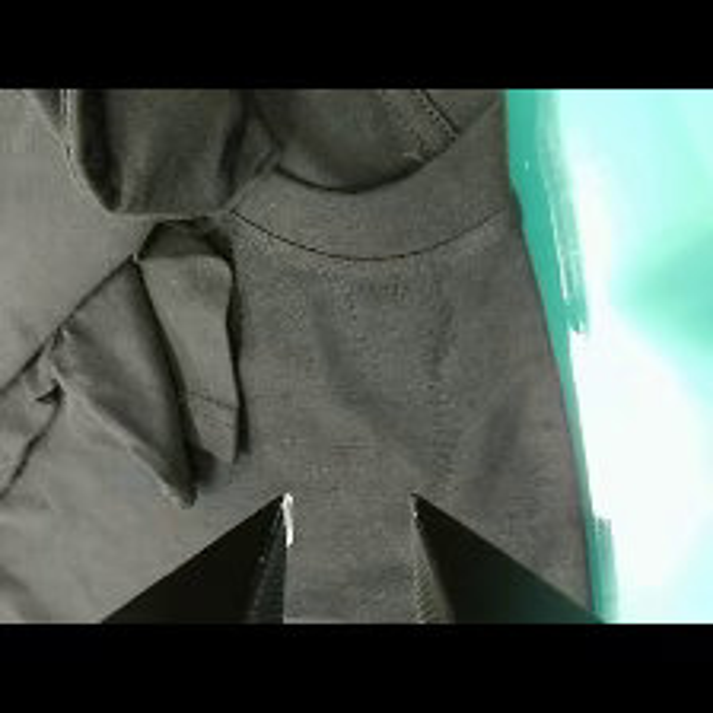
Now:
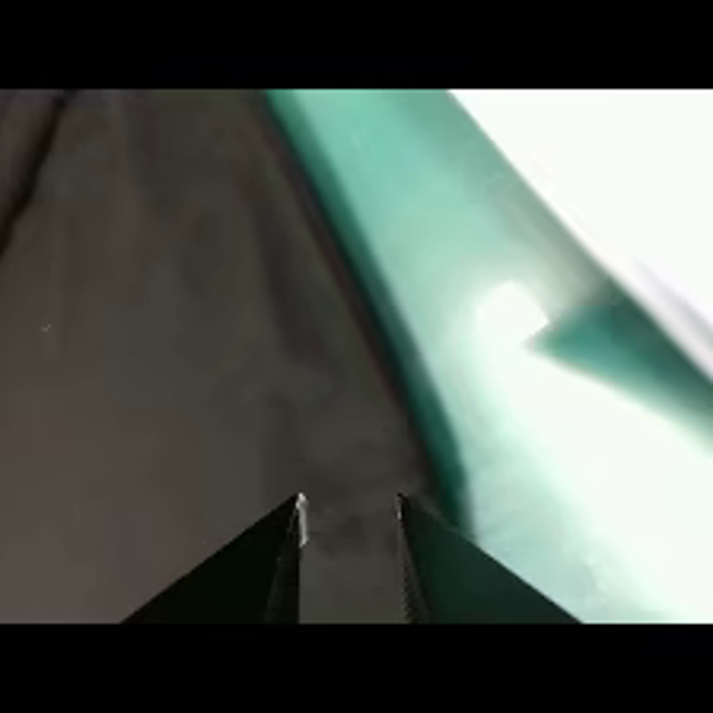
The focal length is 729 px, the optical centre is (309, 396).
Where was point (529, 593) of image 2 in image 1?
on the gripper
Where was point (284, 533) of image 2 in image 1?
on the gripper
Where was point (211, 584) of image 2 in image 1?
on the gripper
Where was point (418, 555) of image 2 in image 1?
on the gripper
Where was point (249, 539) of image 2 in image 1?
on the gripper
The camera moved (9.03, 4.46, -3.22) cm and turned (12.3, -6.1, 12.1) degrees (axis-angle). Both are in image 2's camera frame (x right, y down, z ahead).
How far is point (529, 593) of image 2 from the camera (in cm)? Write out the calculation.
Same point in image 1: it moves with the camera, so can't triangulate
Depth ≈ 11.3 cm
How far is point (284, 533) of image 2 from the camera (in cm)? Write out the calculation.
Same point in image 1: it moves with the camera, so can't triangulate
Depth ≈ 14.2 cm
